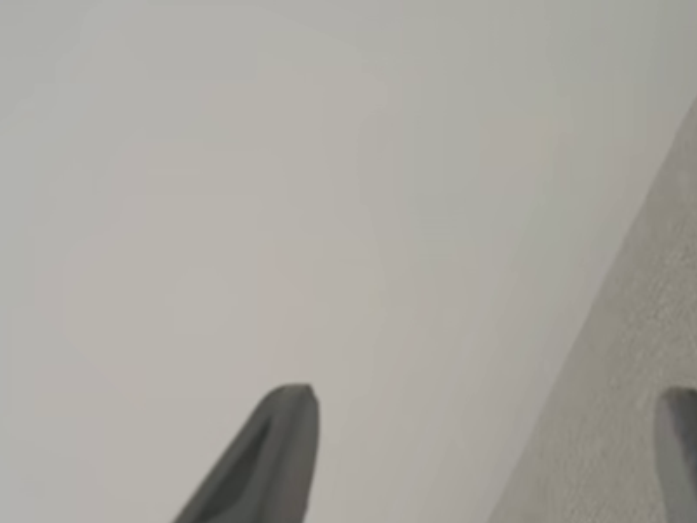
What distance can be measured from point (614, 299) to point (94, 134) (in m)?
0.383

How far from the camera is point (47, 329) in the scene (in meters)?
0.679

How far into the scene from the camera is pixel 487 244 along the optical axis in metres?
0.635

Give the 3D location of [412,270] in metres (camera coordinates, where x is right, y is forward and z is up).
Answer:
(0.050, 0.647, -0.007)

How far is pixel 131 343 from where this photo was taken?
684 millimetres

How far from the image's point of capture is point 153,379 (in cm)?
69.7

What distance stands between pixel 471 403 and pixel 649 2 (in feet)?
1.123

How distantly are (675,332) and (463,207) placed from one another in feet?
1.072

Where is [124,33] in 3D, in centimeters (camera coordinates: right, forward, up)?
(-14.2, 58.1, 14.8)

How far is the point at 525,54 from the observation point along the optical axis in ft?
1.872

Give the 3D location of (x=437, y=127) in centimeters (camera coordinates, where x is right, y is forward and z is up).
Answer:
(6.3, 59.7, 9.4)

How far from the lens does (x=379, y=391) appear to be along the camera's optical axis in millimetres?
698

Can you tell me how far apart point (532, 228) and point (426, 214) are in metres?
0.080

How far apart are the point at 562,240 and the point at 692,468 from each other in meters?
0.555

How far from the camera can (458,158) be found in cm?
60.7

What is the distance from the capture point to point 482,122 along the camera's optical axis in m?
0.594

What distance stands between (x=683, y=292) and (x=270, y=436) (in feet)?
0.814

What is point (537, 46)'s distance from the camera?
0.568m
